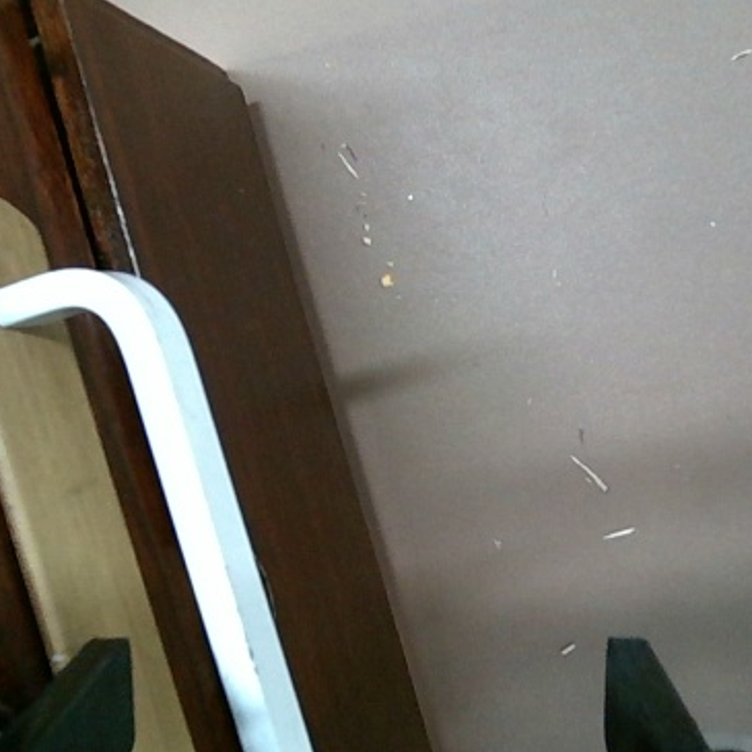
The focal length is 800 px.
Input: Where in the image can you see a handle? (Use "can't see it" if it's out of view.)
Output: (190, 470)
